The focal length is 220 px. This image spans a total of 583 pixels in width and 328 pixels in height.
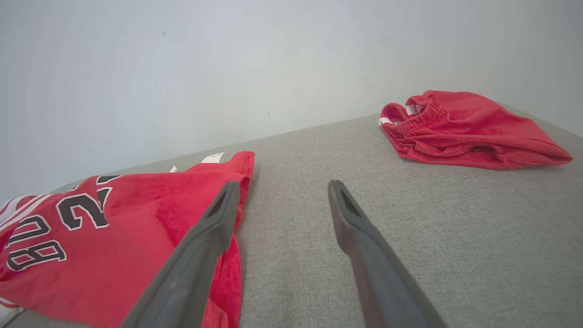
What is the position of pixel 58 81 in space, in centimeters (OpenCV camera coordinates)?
(-61.2, -21.5, 55.5)

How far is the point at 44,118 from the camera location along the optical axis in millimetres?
606

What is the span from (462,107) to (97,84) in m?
0.785

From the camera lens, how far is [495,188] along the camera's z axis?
0.677 feet

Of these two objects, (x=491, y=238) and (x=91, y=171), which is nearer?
(x=491, y=238)

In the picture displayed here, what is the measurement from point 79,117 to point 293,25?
636 mm

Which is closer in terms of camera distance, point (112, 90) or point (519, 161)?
point (519, 161)

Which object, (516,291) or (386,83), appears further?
(386,83)

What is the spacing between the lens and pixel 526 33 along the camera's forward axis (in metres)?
0.473

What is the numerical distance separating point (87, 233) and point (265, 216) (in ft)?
0.637

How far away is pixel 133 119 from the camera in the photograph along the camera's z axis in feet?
1.969

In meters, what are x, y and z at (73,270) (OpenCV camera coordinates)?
(-0.216, 0.108, 0.210)

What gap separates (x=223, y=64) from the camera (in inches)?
20.82

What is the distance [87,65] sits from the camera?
1.756 feet

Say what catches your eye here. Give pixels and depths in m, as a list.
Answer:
- garment (114,237): 0.211 m

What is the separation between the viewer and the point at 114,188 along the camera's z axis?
0.760ft

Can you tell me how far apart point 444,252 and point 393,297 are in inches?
5.73

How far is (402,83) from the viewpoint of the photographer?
0.541 m
